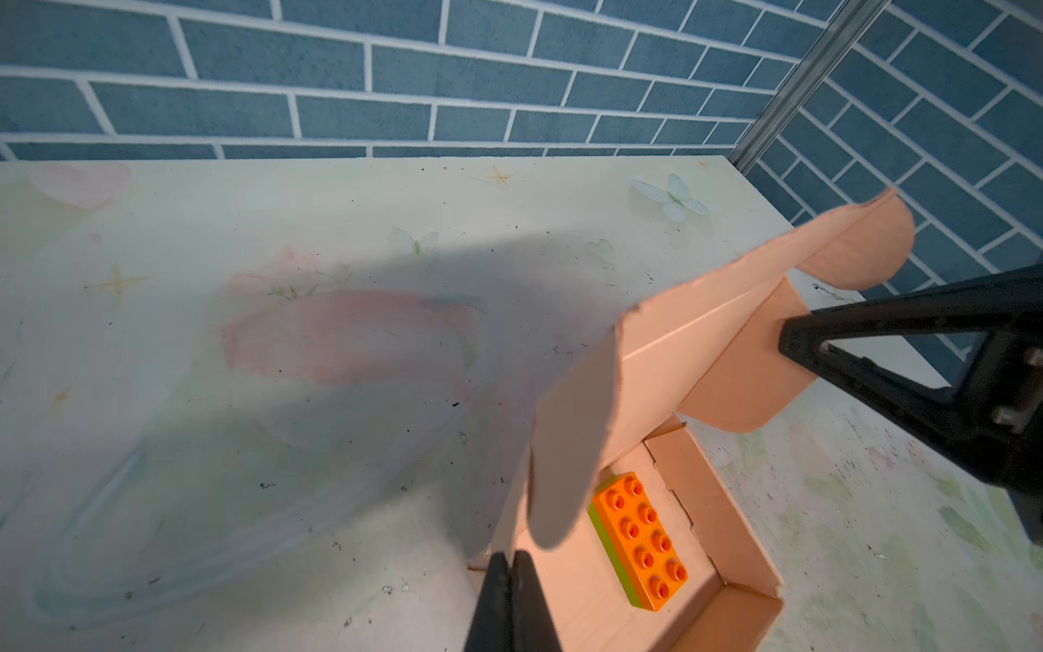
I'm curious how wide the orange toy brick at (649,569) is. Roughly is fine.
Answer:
The orange toy brick at (649,569): about 36 mm.
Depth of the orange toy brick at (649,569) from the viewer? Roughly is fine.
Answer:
Maybe 211 mm.
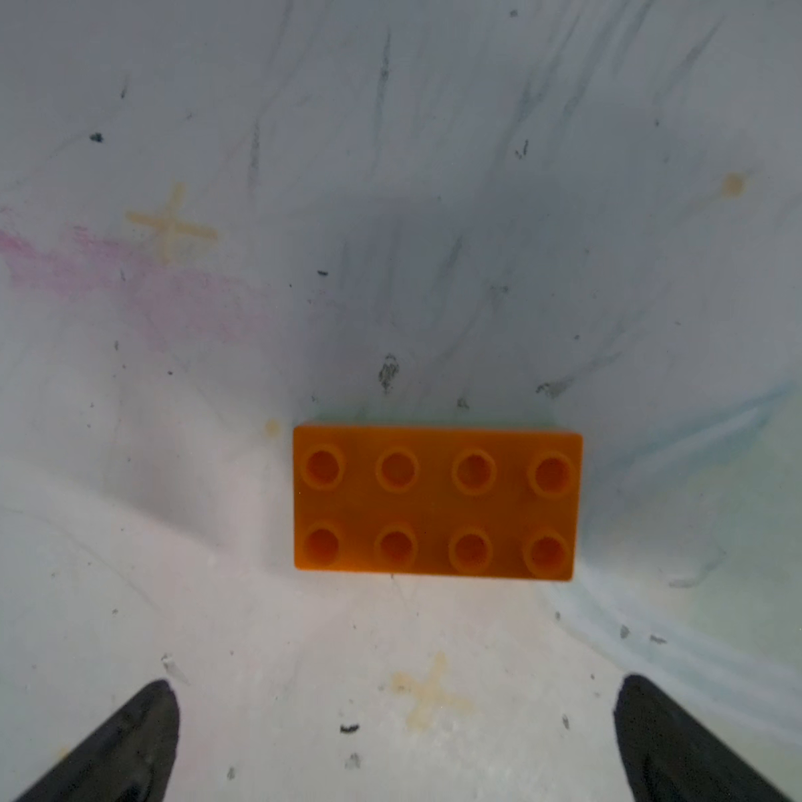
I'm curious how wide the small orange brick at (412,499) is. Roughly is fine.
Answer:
The small orange brick at (412,499): about 32 mm.
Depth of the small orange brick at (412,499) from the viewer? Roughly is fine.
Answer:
Maybe 102 mm.
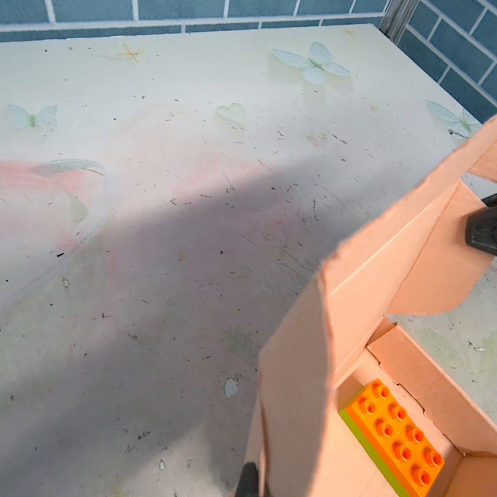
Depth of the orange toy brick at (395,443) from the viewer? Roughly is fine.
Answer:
Maybe 212 mm.
